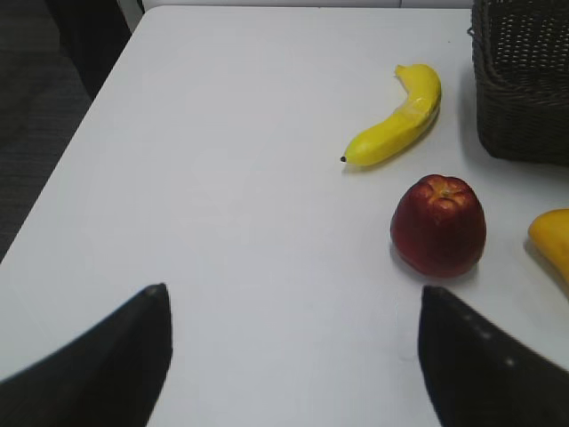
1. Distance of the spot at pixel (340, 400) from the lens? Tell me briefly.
The depth of the spot at pixel (340, 400) is 12.4 in.
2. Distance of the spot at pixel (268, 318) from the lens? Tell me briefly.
The depth of the spot at pixel (268, 318) is 13.9 in.
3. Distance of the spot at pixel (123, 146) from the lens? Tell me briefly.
The depth of the spot at pixel (123, 146) is 18.7 in.
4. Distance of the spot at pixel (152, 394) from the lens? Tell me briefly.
The depth of the spot at pixel (152, 394) is 4.2 in.
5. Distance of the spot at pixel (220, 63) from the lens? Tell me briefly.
The depth of the spot at pixel (220, 63) is 22.3 in.
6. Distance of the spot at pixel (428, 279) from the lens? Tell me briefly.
The depth of the spot at pixel (428, 279) is 14.7 in.
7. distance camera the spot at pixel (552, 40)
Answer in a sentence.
The distance between the lens and the spot at pixel (552, 40) is 19.2 in.
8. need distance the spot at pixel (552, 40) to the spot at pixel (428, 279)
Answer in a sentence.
The 3D distance between the spot at pixel (552, 40) and the spot at pixel (428, 279) comes to 12.6 in.
